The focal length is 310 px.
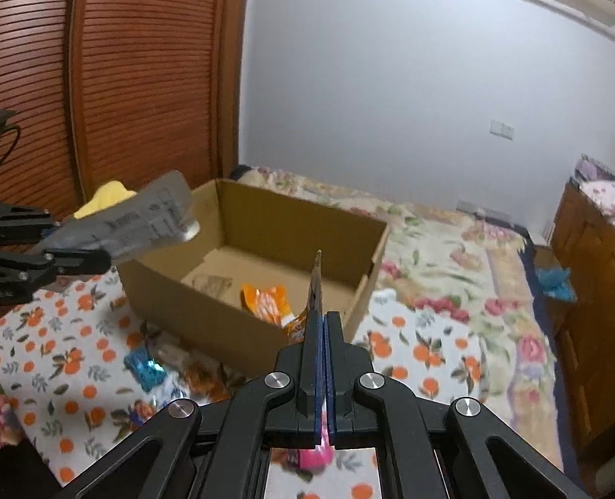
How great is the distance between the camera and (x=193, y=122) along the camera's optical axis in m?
1.20

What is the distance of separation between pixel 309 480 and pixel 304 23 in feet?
7.81

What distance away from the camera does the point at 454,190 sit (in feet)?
6.51

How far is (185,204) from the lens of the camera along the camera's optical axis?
19.2cm

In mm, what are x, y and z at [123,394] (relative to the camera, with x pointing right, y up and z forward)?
(-221, -174, 292)

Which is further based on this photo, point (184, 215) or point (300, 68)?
point (300, 68)

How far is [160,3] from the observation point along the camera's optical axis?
2.466 ft

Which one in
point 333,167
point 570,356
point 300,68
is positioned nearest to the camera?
point 570,356

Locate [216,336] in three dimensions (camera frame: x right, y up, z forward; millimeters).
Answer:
(-99, -94, 316)

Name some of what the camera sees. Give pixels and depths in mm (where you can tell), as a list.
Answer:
- orange-print cloth (77, 358): 315 mm
- orange packet (267, 303): 428 mm
- flat pouch (315, 288)

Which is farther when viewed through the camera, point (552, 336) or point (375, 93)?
point (375, 93)

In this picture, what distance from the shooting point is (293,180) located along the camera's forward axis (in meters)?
1.51

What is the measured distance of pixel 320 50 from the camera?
1.84m

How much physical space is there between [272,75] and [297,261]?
2.06 metres

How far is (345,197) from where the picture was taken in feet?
4.81

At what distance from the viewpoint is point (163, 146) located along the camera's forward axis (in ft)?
3.57

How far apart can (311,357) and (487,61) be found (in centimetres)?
214.2

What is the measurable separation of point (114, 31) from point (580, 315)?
2386 mm
